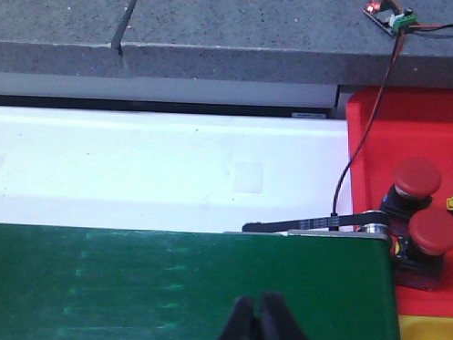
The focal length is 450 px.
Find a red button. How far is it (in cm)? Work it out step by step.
Position in the image: (434, 230)
Edge pixels: (421, 210), (448, 250)
Size in the image = sqrt((448 - 421)^2 + (250 - 210)^2) = 48 px
True size ≈ 3.4 cm
Distance = focal length * true size / size in the image = 450 * 3.4 / 48 = 31.9 cm
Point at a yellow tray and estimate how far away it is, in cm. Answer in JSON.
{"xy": [430, 339], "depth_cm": 35.6}
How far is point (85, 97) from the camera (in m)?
0.519
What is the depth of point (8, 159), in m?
0.482
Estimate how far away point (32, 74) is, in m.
0.489
